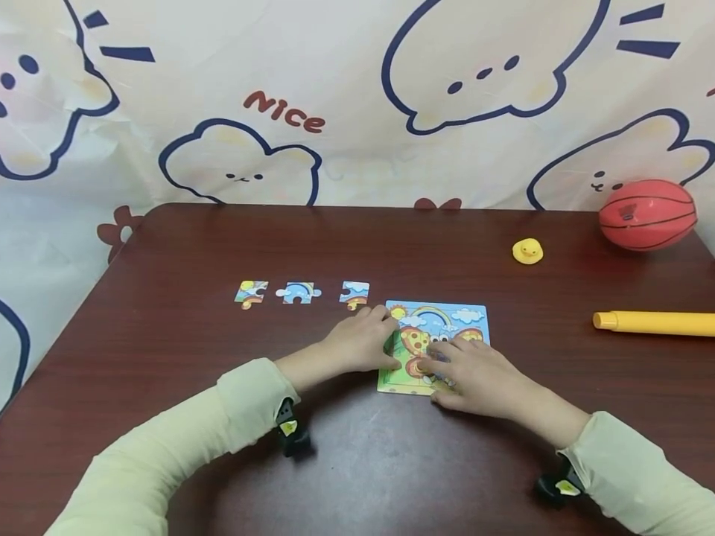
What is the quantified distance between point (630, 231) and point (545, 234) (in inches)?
4.81

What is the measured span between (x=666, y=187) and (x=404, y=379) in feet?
1.64

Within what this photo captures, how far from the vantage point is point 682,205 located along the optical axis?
483mm

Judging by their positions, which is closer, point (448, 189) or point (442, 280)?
point (442, 280)

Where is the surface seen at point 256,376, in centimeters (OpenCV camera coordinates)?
(-9.7, 11.6, 34.9)

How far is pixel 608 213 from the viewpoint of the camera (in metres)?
0.54

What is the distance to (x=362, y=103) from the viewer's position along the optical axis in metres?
0.47

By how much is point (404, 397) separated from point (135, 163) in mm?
580

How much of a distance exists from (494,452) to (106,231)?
674mm

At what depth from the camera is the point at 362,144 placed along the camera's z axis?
0.56 meters

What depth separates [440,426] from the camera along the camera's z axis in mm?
415

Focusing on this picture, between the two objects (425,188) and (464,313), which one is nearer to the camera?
(464,313)

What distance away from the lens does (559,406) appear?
326 mm

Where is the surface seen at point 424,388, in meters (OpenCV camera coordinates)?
(0.084, 0.169, 0.443)

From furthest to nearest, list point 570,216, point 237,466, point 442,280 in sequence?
point 570,216, point 442,280, point 237,466

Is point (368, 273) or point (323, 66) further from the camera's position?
point (368, 273)

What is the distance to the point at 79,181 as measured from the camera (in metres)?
0.54

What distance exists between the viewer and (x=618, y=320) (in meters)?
0.46

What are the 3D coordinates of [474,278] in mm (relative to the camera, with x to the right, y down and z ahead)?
(186, 18, 553)

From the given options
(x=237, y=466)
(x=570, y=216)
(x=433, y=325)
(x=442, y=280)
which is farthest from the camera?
(x=570, y=216)

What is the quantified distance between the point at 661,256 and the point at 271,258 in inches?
25.49

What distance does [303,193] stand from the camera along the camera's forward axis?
65.3 cm

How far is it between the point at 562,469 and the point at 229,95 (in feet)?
1.92
